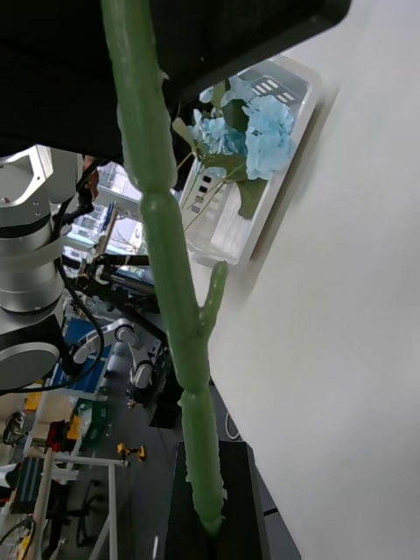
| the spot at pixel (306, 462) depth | 40 cm. |
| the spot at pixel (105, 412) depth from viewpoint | 467 cm. |
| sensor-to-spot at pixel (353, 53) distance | 54 cm. |
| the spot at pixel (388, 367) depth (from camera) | 34 cm. |
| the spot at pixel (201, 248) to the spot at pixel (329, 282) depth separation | 29 cm. |
